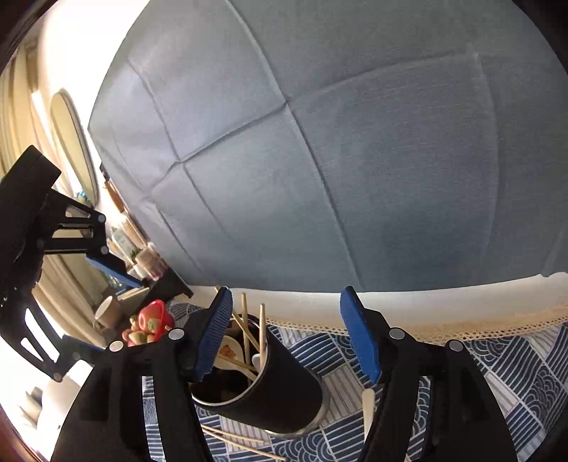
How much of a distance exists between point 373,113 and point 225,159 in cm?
19.8

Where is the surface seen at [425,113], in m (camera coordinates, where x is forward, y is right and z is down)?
(0.148, 0.133, -0.115)

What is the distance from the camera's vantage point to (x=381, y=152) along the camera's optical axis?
0.195 metres

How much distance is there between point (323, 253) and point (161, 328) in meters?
0.367

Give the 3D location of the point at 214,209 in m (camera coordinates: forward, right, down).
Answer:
(0.358, -0.117, -0.046)

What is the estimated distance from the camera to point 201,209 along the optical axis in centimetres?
37.5

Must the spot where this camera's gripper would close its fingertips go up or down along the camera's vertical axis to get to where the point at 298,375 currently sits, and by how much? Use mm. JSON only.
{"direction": "down", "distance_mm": 104}

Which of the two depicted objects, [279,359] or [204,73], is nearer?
[279,359]

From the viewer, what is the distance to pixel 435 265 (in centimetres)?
24.7

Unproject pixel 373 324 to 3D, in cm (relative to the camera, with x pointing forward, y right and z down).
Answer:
(8.3, 3.8, 3.8)

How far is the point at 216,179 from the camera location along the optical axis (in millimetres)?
313

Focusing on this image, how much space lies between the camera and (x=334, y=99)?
18.0 cm

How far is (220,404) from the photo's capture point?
0.430 feet

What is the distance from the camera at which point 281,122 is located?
219 millimetres

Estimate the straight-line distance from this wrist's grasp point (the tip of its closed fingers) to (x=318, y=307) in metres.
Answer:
0.270

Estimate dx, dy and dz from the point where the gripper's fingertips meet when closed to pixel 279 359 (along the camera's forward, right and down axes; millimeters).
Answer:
(39, -4, 69)

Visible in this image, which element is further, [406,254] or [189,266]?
[189,266]

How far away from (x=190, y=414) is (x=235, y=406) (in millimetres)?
126

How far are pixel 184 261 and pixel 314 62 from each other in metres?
0.556

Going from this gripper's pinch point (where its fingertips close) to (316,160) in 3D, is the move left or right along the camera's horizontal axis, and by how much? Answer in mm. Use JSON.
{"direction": "right", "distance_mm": 35}

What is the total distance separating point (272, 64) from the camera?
17.8cm

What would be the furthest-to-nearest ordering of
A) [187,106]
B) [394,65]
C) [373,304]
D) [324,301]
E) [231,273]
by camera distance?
[231,273] > [324,301] > [373,304] > [187,106] > [394,65]

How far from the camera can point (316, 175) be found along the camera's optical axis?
244 millimetres

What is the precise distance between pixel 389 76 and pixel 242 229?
1.000 feet

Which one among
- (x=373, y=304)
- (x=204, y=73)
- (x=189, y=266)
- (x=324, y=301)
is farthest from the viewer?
(x=189, y=266)

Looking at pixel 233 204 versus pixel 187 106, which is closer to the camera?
pixel 187 106

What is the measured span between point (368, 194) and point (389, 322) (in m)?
0.197
